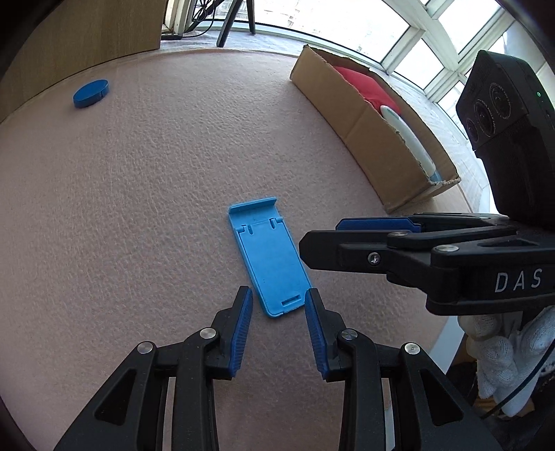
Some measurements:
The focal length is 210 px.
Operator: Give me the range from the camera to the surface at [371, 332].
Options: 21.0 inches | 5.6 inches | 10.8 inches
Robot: 5.6 inches
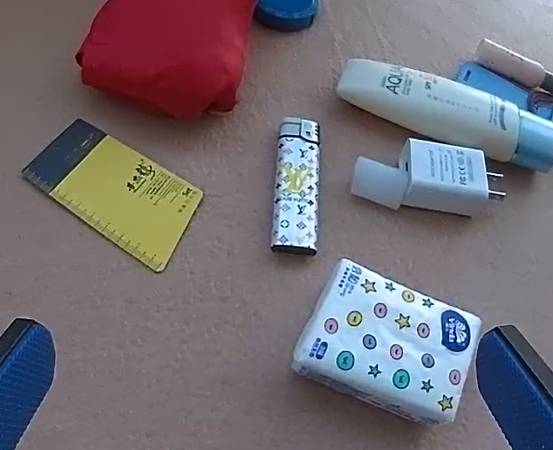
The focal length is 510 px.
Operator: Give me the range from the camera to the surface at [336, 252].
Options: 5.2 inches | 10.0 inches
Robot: 10.0 inches
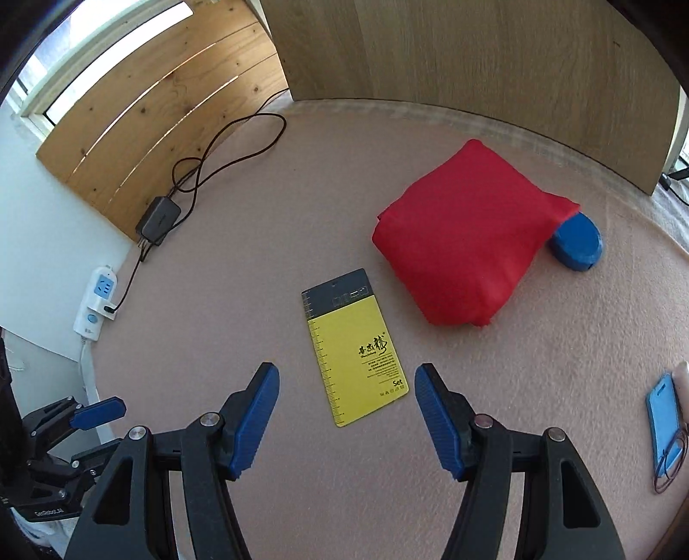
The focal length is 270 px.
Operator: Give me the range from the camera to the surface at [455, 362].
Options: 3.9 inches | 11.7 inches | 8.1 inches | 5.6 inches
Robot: 5.6 inches
